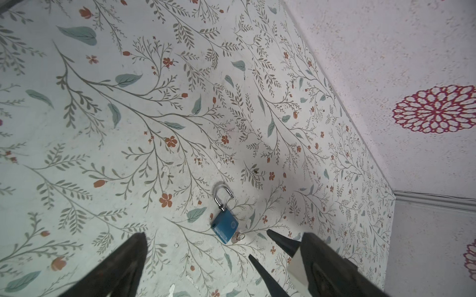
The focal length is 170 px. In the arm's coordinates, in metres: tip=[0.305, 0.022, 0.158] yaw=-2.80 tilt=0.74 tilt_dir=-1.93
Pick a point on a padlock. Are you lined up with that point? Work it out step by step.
Padlock: pixel (225, 223)
Spot straight below the gripper: (163, 194)
Gap right in the image ~ 0.090 m
Gap up in the image ~ -0.048 m
Image right, in the arm's axes = (cos(yaw), sin(yaw)) = (cos(-2.80), sin(-2.80)) = (-0.942, -0.335)
Image up, in the arm's axes = (-sin(yaw), cos(yaw)) = (0.335, -0.942)
Move = gap right * image right + gap up * image up = 0.090 * (-0.942, -0.335) + (-0.048) * (0.335, -0.942) = (-0.101, 0.015) m
Goal = tip + move = (0.305, 0.022) + (-0.101, 0.015) = (0.204, 0.037) m
Length of the move = sqrt((-0.101)**2 + 0.015**2) = 0.102 m
Lined up (within 0.02 m)? 0.102 >= 0.02, so no
